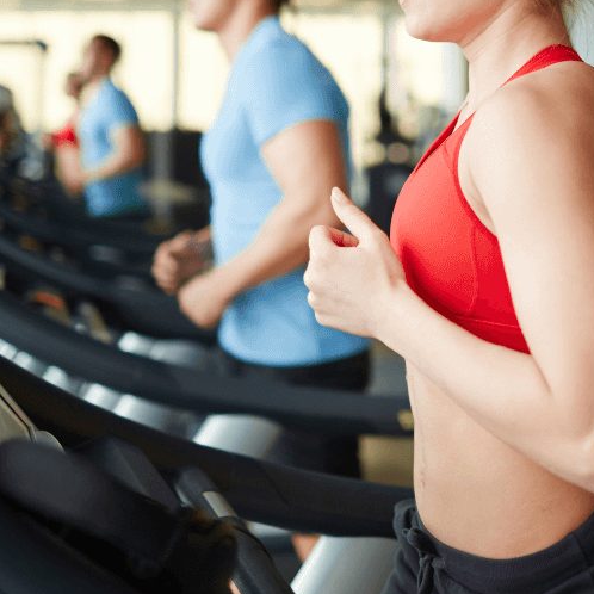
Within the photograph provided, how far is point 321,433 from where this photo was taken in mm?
1903

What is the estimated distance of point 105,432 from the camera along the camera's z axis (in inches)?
47.4

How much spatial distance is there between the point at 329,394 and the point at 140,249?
2076mm

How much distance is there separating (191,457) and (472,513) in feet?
1.06

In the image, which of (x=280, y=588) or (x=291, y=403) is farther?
(x=291, y=403)

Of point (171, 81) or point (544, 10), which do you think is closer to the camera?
point (544, 10)

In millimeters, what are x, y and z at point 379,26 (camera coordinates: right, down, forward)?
(677, -2203, 10091)

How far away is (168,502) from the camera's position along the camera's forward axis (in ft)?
3.12

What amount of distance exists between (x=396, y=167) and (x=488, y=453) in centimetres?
572

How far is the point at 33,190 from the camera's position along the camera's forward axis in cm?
468

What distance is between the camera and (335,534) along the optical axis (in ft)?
4.23

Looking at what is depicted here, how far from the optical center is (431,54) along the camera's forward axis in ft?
27.0

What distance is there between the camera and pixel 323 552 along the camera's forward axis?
4.84 feet

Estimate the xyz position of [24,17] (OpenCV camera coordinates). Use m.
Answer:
(-2.75, -2.82, 12.38)

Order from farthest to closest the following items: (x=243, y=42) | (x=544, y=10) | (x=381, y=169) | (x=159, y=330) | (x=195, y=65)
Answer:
(x=195, y=65) > (x=381, y=169) > (x=159, y=330) > (x=243, y=42) > (x=544, y=10)

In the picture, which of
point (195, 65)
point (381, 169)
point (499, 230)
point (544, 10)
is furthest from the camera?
point (195, 65)

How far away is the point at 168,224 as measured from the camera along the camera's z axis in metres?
9.46

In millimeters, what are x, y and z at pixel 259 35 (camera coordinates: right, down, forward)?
(-65, -454, 2140)

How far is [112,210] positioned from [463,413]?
419 centimetres

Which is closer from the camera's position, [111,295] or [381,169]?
[111,295]

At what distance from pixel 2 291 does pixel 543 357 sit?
1223mm

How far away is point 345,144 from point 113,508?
1.50 meters

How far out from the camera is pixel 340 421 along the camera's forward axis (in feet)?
6.03
